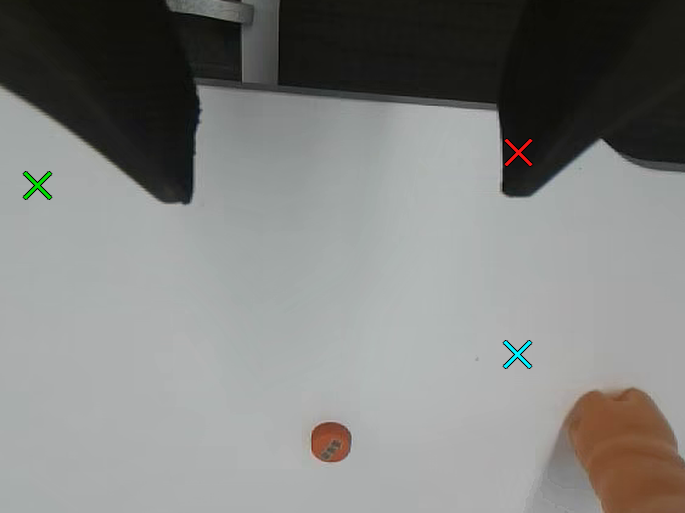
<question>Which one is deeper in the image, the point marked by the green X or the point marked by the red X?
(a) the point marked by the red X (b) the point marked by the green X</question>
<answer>b</answer>
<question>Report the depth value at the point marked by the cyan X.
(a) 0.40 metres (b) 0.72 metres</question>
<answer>a</answer>
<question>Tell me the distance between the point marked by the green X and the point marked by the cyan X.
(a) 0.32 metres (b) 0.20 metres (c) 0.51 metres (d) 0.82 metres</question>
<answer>a</answer>
